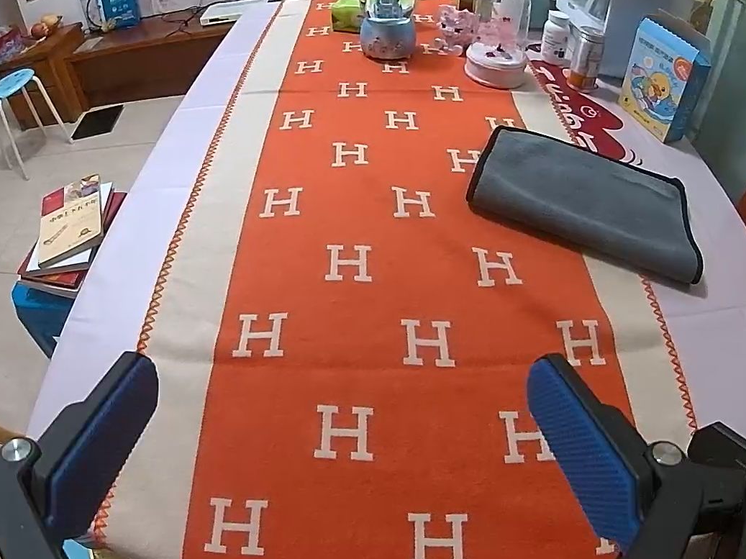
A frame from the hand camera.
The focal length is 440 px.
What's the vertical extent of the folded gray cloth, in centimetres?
3.3 centimeters
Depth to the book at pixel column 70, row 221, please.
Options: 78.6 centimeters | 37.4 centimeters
78.6 centimeters
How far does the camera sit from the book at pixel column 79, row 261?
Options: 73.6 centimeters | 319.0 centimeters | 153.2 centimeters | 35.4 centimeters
73.6 centimeters
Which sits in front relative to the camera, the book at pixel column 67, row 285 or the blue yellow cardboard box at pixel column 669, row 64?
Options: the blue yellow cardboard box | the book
the blue yellow cardboard box
